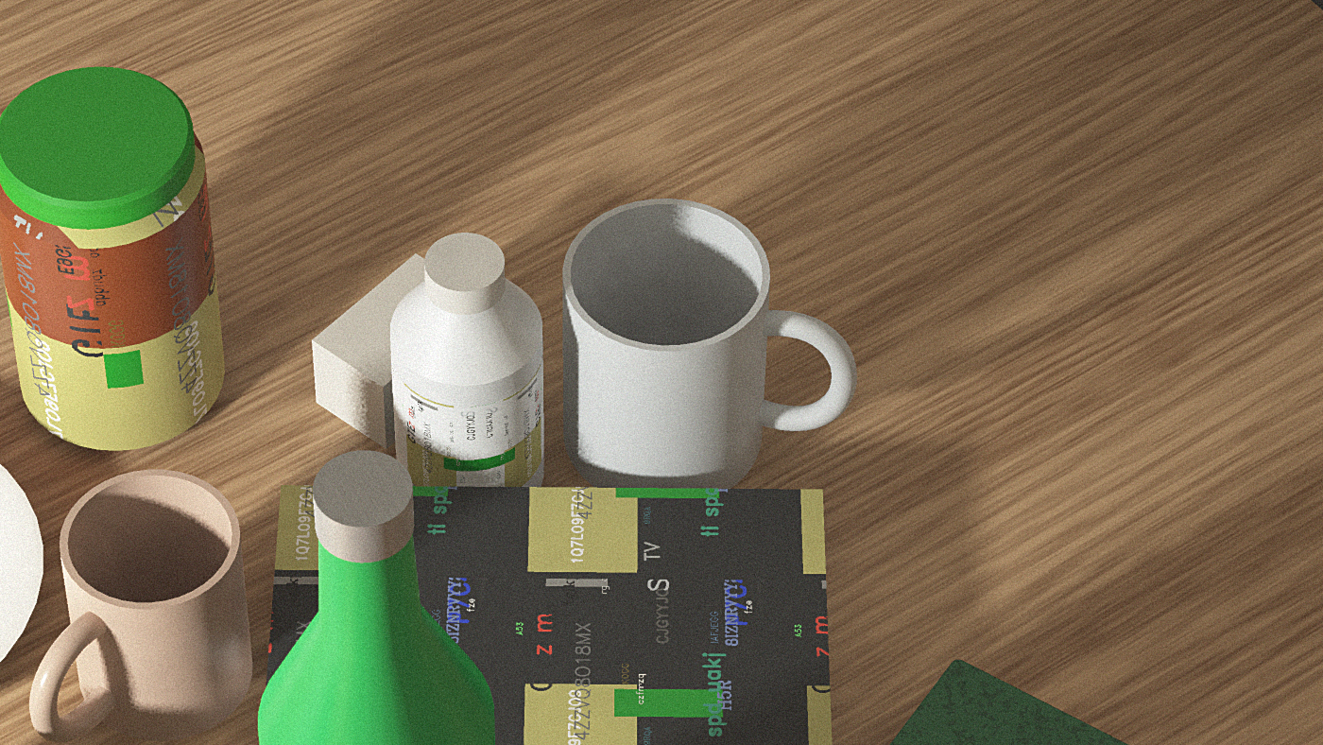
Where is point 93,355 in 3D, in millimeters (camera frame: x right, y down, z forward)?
(-219, -6, 1604)

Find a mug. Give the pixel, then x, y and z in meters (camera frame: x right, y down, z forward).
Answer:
[149, 645], at (-0.186, 0.099, 1.516)

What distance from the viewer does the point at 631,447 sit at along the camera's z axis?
63.53 inches

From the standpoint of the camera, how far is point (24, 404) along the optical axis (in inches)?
65.70

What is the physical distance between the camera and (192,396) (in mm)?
1643

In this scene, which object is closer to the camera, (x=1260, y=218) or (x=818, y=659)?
(x=818, y=659)

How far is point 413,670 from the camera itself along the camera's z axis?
1.297m

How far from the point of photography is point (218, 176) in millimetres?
1754

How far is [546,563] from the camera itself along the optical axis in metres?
1.587

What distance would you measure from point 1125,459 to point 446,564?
0.916 ft

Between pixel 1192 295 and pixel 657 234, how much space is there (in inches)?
9.35

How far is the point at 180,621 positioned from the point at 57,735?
0.063m

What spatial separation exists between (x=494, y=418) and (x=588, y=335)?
1.88 inches

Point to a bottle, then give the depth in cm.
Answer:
[468, 372], 156.6 cm

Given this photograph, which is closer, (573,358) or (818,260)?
(573,358)

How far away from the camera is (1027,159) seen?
1768 mm

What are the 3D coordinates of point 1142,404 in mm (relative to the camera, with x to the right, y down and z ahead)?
(193, 13, 1678)

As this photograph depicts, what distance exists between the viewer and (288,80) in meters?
1.792

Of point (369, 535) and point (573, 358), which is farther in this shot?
point (573, 358)
